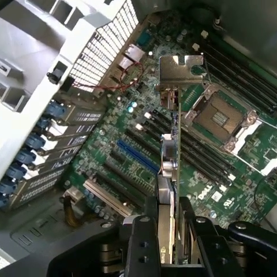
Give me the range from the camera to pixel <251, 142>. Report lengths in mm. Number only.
318
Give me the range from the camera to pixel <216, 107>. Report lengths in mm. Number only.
321
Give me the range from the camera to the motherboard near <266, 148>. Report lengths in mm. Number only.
315
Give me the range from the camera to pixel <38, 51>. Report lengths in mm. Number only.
373
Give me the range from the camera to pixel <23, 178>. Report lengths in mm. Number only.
258
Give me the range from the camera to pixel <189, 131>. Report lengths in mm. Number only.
329
